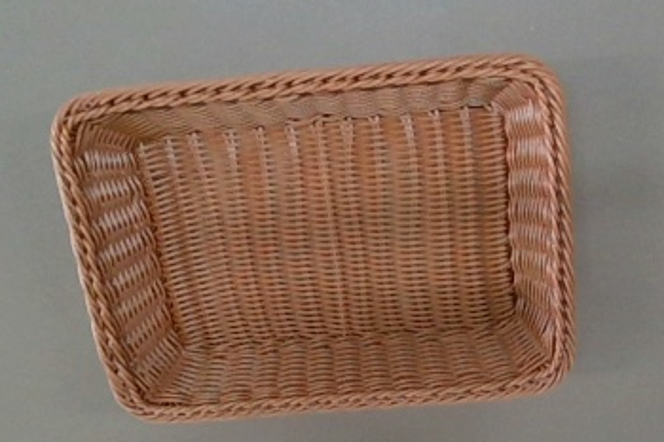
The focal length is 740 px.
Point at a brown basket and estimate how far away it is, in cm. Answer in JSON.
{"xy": [315, 239], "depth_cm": 56.5}
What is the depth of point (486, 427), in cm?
61.1
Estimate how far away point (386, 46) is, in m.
0.527
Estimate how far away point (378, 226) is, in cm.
56.0
